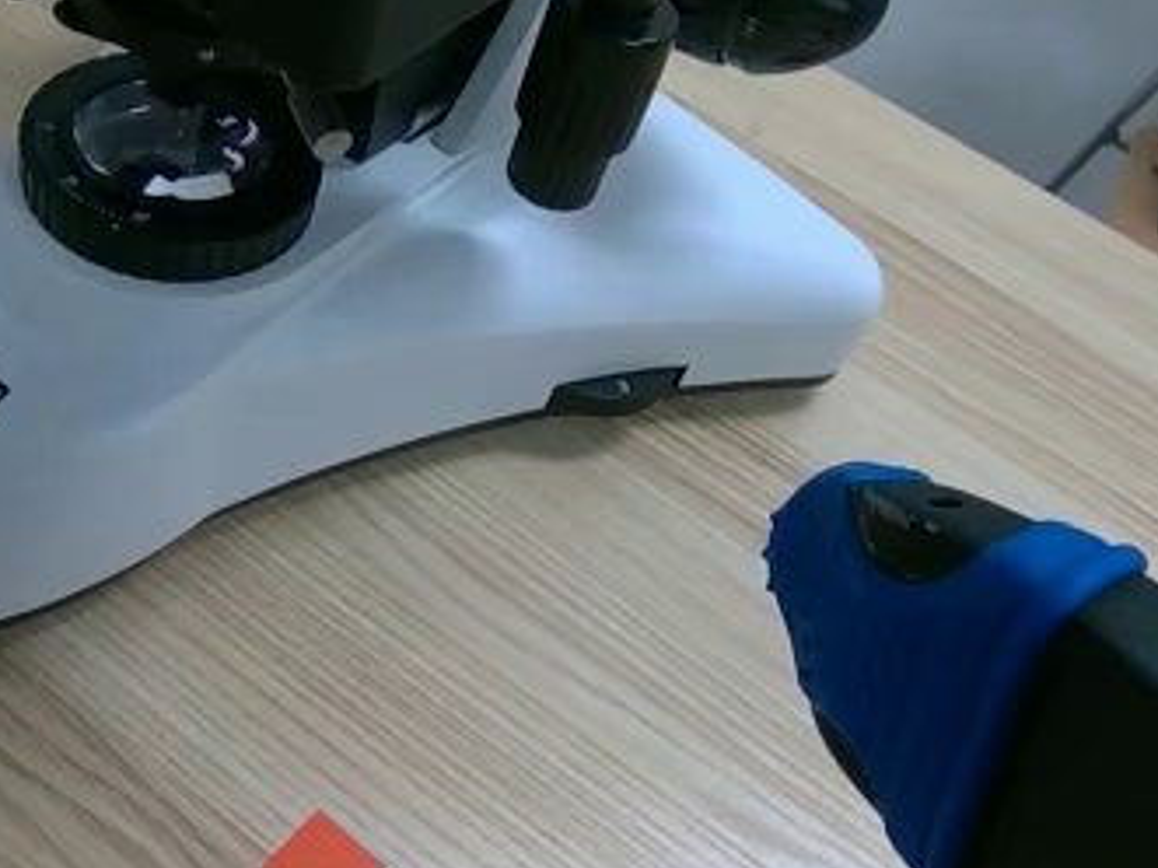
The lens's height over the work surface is 27 cm.
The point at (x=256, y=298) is 7 cm above the work surface.
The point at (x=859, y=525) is 19 cm above the work surface.
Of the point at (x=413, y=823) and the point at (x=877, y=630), the point at (x=877, y=630) is higher.
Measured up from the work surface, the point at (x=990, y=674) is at 20 cm.
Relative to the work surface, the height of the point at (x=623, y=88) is 12 cm.
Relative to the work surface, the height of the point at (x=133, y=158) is 8 cm.
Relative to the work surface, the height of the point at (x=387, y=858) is 0 cm.
